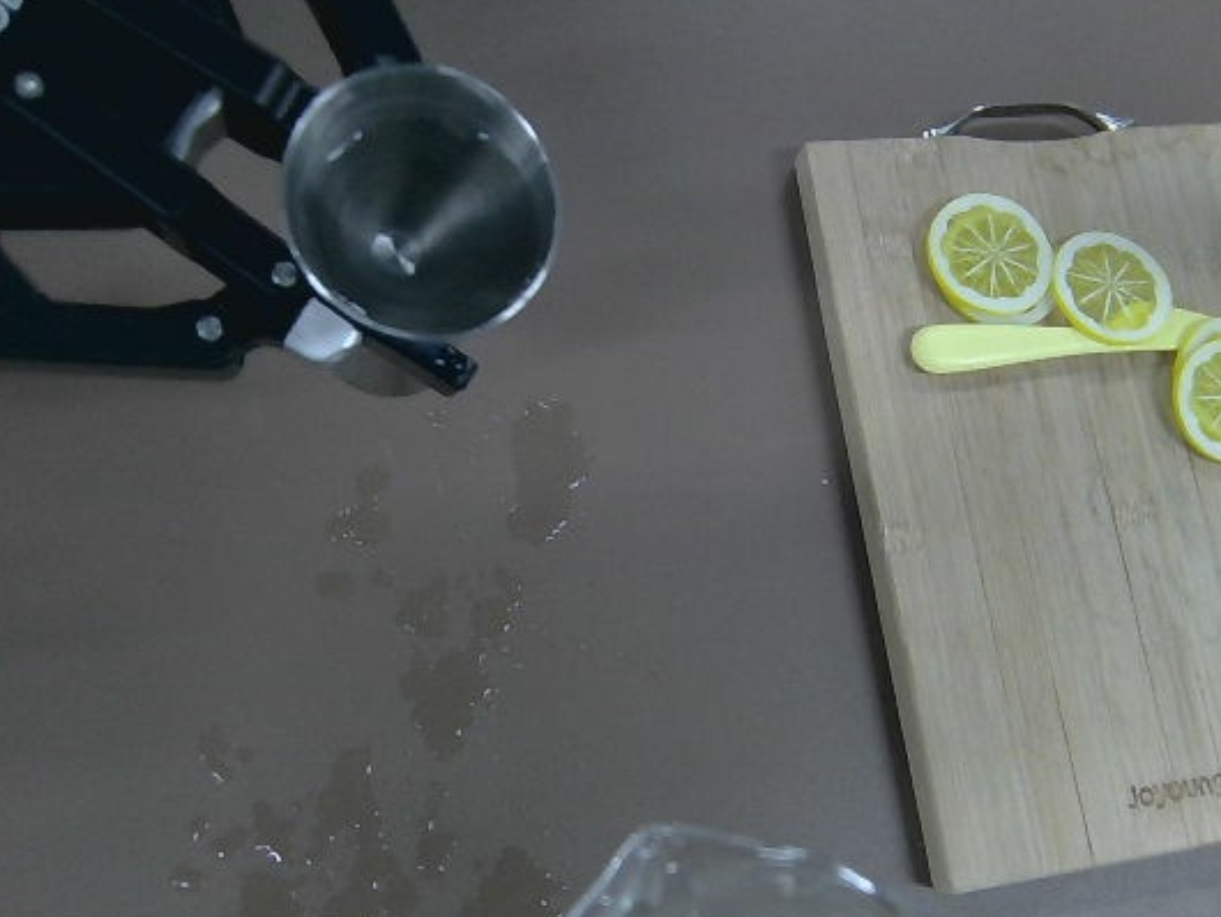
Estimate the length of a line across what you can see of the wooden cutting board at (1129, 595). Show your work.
Physical span: about 32.0 cm
Edge pixels: (1043, 144), (1178, 848)
Span in pixels = sqrt((1178 - 1043)^2 + (848 - 144)^2) = 717 px
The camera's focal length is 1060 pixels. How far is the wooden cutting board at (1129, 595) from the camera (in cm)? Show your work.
Distance = focal length * physical span / span in pixels = 1060 * 32.0 / 717 = 47.3 cm
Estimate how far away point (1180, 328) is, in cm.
48.6
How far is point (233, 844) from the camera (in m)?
0.40
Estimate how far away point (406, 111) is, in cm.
21.1
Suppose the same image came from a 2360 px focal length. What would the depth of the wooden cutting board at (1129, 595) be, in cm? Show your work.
Distance = focal length * physical span / span in pixels = 2360 * 32.0 / 717 = 105.3 cm
